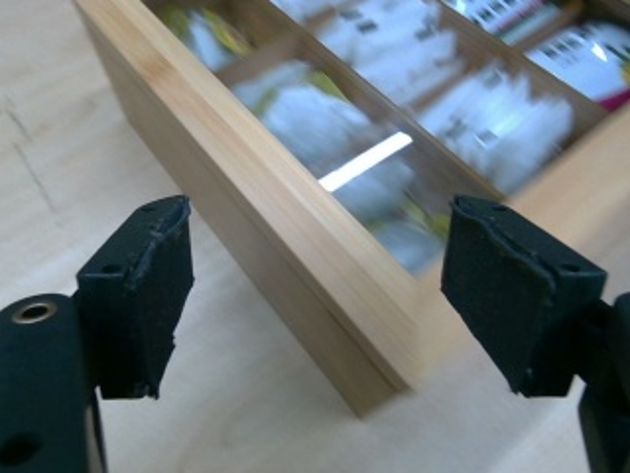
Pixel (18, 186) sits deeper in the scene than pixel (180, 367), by 4.3 cm.
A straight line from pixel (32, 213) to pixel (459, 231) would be 23.5 cm long.
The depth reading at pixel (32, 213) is 23.3 cm.
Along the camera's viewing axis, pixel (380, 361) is 13.0 cm out.
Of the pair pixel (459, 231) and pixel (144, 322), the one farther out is pixel (459, 231).
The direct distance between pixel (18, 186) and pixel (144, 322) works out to 22.6 cm.
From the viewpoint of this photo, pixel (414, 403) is 19.8 cm away.
